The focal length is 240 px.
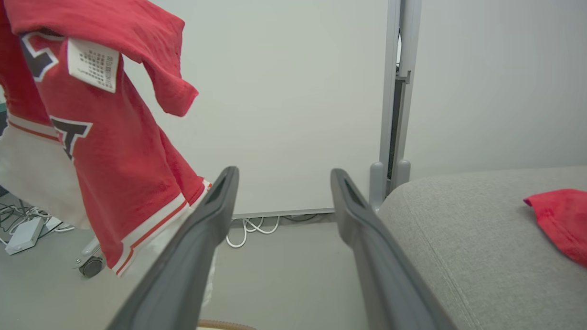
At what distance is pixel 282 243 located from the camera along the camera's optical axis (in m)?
0.788

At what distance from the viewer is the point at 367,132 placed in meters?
0.684

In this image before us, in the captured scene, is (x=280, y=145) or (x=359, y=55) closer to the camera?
(x=359, y=55)

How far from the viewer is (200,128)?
2.246 ft

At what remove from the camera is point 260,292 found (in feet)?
2.088

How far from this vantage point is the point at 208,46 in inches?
23.10

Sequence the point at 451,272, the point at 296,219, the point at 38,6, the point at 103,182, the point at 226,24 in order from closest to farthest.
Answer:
the point at 38,6 → the point at 103,182 → the point at 451,272 → the point at 226,24 → the point at 296,219

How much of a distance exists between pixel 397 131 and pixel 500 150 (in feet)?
1.082

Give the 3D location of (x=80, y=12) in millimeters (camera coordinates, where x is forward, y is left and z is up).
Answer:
(121, 120, 86)

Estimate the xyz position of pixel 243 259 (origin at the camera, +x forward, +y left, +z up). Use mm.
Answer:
(746, 161, -302)

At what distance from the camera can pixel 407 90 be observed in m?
0.631

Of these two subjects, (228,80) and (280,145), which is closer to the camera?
(228,80)

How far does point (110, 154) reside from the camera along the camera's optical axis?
155 millimetres

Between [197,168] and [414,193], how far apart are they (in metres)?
0.619

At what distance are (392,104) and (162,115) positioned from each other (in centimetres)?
65.8

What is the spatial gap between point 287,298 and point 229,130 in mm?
494

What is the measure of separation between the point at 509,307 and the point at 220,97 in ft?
2.217

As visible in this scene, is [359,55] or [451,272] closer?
[451,272]

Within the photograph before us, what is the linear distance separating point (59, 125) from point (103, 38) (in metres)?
0.059

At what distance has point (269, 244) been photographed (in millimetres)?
789

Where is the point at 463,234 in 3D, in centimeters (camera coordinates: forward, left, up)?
(29.6, -21.5, -8.8)

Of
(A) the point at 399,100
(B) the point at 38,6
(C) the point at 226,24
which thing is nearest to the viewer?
(B) the point at 38,6

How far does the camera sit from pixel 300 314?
577 millimetres
